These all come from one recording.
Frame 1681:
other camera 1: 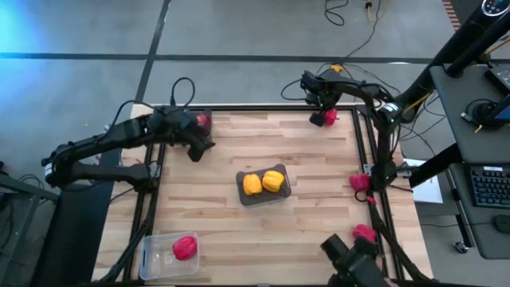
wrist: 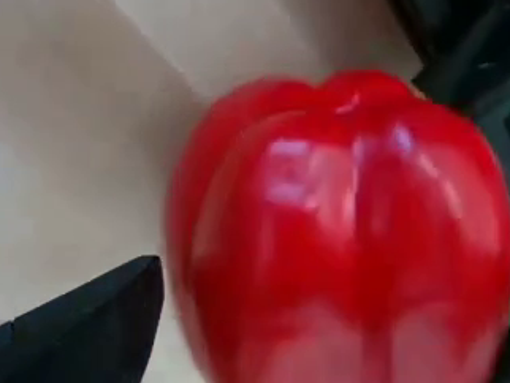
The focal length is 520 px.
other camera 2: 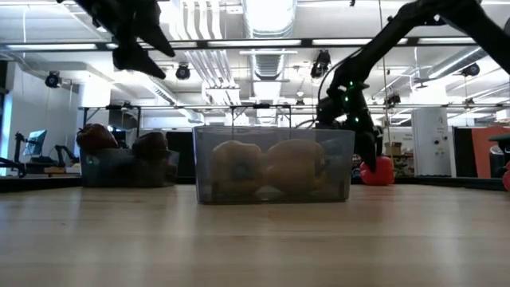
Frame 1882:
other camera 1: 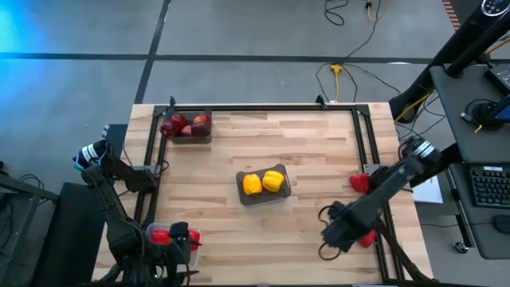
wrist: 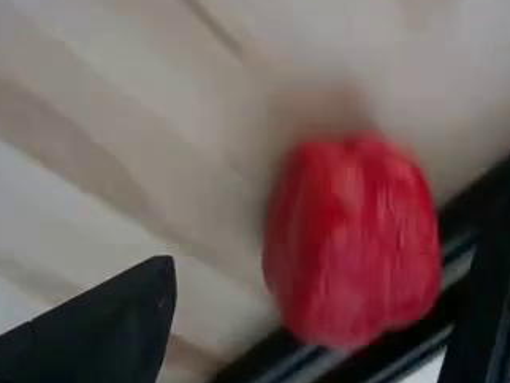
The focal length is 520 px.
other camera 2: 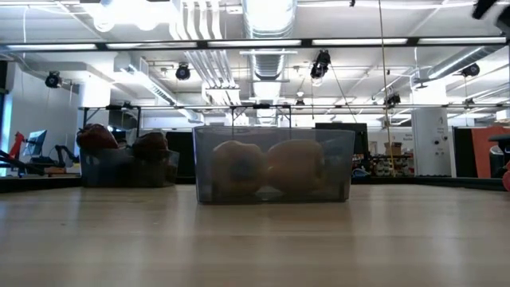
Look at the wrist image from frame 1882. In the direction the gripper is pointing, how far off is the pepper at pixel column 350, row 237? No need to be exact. 3 inches from the fingertips.
